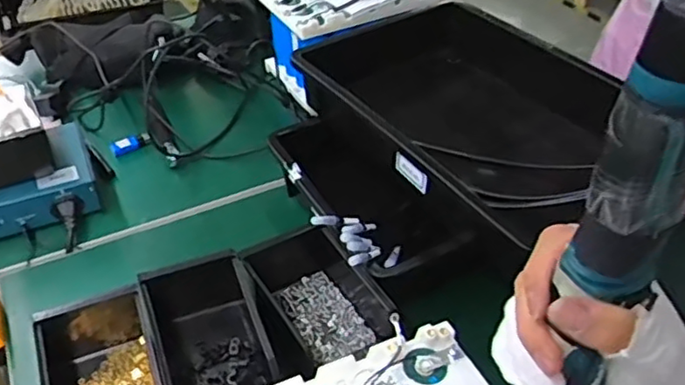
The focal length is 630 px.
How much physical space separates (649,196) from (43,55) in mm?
1046

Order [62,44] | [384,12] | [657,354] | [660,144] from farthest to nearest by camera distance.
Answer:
[62,44]
[384,12]
[657,354]
[660,144]

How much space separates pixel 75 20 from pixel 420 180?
715 millimetres

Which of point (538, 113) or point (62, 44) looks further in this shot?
point (62, 44)

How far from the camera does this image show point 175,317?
2.283 feet

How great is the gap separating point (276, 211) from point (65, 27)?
0.543 m

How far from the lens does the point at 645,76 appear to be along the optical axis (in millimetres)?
250

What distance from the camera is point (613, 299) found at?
0.312 m

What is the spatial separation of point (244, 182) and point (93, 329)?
0.289 m

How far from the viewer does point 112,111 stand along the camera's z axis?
3.268 ft

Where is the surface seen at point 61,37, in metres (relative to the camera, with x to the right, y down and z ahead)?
(-0.482, -0.265, 1.053)

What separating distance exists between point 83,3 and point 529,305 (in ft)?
7.565

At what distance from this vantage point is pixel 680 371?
321 mm

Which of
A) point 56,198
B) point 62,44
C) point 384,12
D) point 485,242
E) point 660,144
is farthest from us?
point 62,44

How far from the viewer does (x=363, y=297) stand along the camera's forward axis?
0.704m

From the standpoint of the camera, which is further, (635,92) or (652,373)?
(652,373)

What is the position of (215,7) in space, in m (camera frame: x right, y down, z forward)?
(-0.232, -0.337, 1.135)

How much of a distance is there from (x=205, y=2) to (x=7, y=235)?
0.577m

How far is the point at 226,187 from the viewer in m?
0.852

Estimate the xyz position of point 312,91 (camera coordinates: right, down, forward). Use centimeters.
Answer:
(-4.0, -13.1, 81.6)

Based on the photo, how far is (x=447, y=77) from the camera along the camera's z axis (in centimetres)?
97.0

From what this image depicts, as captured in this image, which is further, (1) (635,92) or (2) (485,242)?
(2) (485,242)

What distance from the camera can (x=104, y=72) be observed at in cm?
100.0
